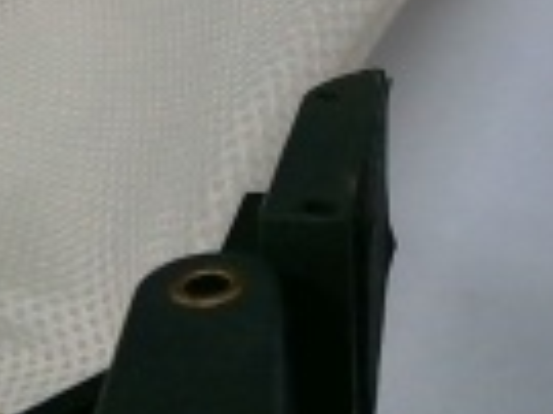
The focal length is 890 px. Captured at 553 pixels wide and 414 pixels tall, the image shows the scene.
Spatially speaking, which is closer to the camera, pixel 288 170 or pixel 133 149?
pixel 288 170

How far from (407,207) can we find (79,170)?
90mm

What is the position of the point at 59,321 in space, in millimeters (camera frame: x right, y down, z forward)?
(-47, 25, 214)

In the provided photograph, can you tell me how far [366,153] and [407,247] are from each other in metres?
0.125

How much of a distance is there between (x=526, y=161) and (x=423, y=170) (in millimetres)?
26

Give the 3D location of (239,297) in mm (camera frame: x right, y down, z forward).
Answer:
(-3, 7, 72)

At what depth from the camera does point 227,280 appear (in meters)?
0.075

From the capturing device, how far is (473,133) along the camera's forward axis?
0.223 m

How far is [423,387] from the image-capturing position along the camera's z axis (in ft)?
0.616

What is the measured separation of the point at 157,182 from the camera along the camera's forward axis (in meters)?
0.228

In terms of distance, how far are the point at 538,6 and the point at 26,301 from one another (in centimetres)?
15.4

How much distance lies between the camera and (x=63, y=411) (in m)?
0.075

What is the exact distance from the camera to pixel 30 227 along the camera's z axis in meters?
0.241

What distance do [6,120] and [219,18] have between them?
7.2 cm

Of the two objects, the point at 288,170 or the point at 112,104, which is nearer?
the point at 288,170

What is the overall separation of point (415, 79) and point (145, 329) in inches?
7.13

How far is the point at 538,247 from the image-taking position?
0.651 ft

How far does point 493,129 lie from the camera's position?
22.2 centimetres

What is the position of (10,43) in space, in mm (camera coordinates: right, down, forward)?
(-83, -52, 294)

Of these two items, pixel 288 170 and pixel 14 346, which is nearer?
pixel 288 170

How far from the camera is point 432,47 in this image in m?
0.245
